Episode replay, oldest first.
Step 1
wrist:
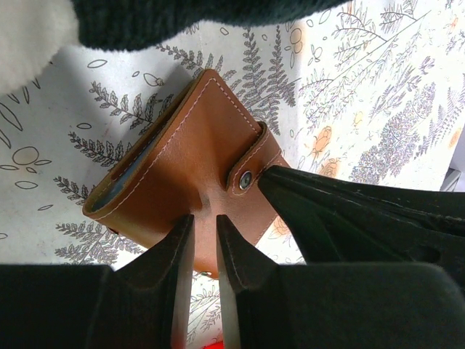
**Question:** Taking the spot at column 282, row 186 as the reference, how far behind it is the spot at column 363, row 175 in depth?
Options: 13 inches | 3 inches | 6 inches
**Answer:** 6 inches

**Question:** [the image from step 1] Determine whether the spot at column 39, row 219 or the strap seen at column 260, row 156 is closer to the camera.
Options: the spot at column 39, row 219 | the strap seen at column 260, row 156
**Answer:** the spot at column 39, row 219

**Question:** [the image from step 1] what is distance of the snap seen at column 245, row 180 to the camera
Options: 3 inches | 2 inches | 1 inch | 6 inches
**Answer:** 6 inches

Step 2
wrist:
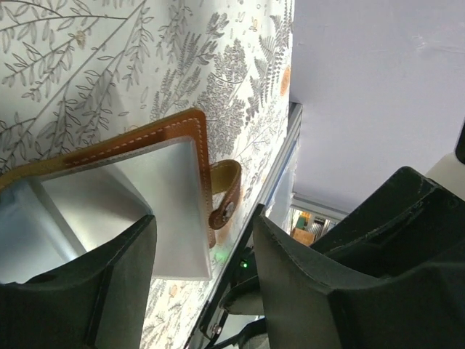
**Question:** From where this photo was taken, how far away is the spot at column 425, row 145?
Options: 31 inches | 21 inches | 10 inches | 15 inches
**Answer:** 21 inches

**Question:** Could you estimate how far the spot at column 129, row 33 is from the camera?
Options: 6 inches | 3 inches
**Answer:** 6 inches

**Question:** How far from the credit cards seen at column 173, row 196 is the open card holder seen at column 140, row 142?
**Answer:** 1 inch

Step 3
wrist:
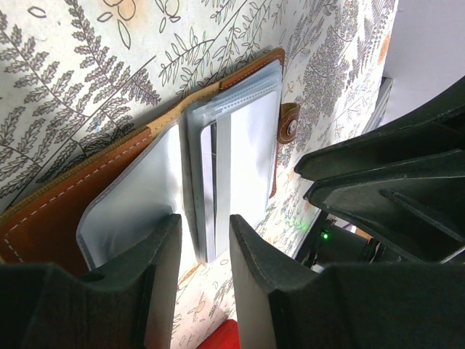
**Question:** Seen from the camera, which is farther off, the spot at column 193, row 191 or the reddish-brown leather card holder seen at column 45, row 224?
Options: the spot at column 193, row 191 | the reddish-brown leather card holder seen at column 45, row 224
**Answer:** the spot at column 193, row 191

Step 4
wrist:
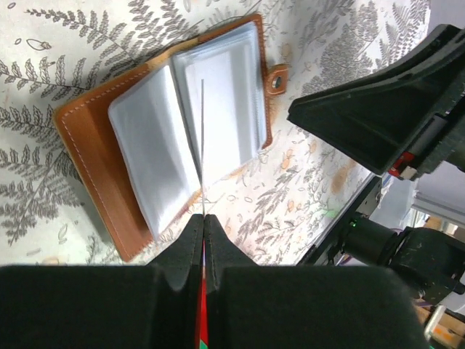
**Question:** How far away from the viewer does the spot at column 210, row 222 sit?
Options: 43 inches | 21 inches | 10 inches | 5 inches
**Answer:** 5 inches

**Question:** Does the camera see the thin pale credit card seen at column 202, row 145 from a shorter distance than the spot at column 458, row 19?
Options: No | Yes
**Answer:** Yes

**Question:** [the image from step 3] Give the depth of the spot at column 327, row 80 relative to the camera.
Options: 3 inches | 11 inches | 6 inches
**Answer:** 11 inches

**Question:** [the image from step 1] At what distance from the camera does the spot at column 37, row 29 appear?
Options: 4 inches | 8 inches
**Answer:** 4 inches

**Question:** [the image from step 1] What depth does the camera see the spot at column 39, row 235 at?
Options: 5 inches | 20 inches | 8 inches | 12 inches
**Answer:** 5 inches

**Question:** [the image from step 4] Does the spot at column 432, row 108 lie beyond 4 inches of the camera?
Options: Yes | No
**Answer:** Yes

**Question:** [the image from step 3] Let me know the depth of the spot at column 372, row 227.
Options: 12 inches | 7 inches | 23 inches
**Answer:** 7 inches

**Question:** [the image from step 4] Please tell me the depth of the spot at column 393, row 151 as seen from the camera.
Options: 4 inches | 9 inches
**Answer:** 9 inches

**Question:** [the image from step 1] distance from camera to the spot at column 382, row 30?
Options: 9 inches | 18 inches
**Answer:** 9 inches

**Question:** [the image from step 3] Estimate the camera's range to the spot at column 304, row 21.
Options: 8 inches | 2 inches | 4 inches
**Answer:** 8 inches

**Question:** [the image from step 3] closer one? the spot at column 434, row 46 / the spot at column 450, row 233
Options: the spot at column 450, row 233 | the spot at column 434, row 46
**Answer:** the spot at column 450, row 233

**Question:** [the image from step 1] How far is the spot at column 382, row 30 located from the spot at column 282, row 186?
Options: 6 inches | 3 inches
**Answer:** 6 inches

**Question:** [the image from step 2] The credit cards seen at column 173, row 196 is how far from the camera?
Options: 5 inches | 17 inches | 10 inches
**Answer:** 5 inches

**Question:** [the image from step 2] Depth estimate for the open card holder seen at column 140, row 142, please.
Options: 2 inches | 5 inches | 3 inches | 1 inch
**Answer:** 5 inches

